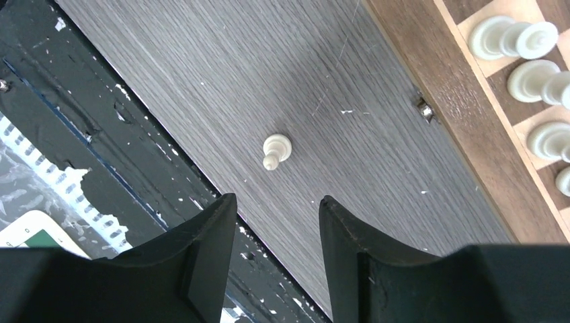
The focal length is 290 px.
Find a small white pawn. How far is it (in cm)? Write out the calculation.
Position in the image: (277, 147)
Edges: (264, 152), (291, 152)
Size in pixels = 291 - 264 = 27 px
True size ~ 1.9 cm
Depth = focal length * true size / size in pixels = 290 * 1.9 / 27 = 20.4 cm
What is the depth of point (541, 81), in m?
0.128
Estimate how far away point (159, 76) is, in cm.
20.1
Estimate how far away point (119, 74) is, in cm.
20.5
